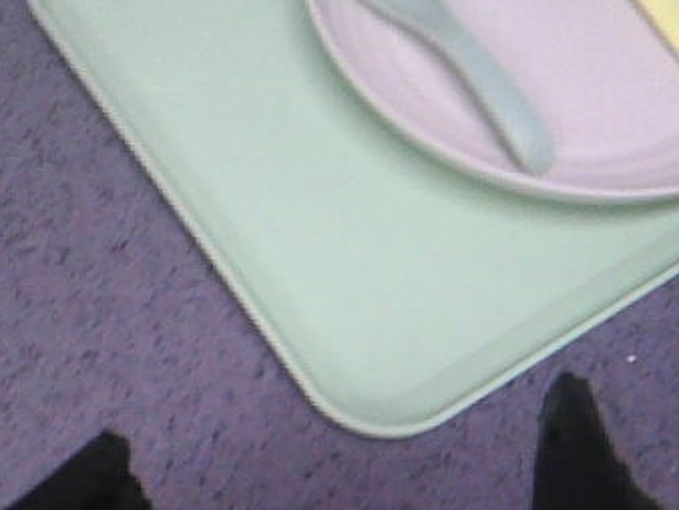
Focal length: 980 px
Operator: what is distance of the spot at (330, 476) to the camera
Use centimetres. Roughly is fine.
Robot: 33 centimetres.
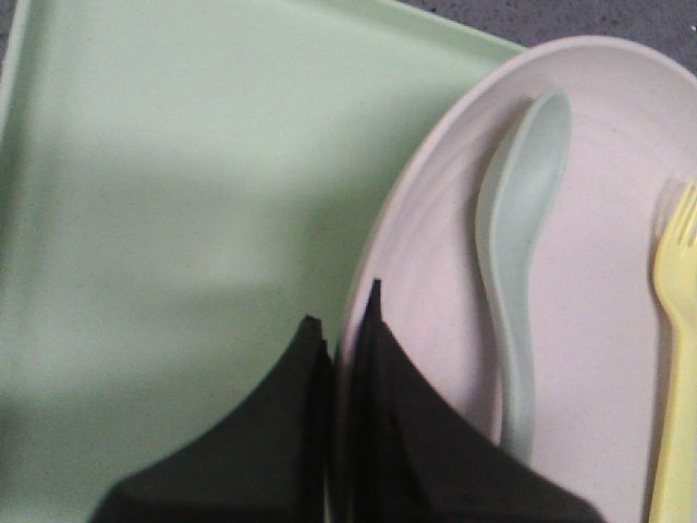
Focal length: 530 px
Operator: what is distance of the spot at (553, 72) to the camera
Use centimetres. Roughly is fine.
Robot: 16 centimetres.
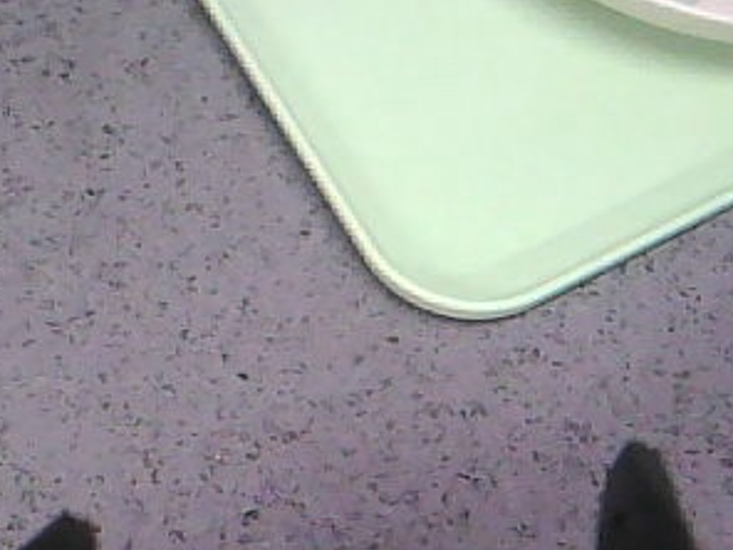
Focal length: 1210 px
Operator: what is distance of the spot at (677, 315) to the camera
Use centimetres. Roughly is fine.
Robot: 34 centimetres.
